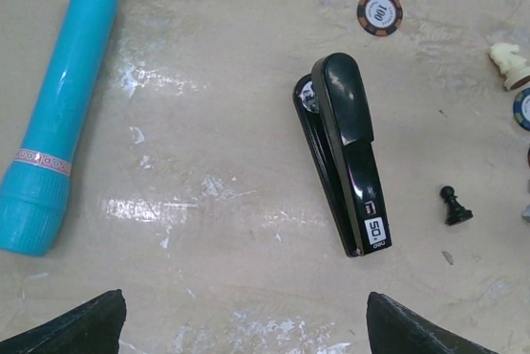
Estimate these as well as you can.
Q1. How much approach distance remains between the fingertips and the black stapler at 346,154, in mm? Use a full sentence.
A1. Counting only the direction the gripper points, the black stapler at 346,154 is ahead of the jaw tips by 150 mm.

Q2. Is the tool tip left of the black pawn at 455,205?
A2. yes

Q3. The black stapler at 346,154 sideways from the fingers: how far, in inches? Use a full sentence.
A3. Seen from the wrist camera, the black stapler at 346,154 is offset from the fingertips by 2.5 in right.

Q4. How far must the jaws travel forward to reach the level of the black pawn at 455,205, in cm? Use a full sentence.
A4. The axial distance from the jaws to the black pawn at 455,205 is 16.2 cm.

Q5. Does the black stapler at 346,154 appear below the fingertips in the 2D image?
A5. No.

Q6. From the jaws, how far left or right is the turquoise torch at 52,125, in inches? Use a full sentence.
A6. Relative to the jaws, the side-to-side position of the turquoise torch at 52,125 is 5.6 in left.

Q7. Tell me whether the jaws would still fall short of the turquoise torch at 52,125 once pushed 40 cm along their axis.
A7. no

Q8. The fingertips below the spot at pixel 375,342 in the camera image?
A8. No.

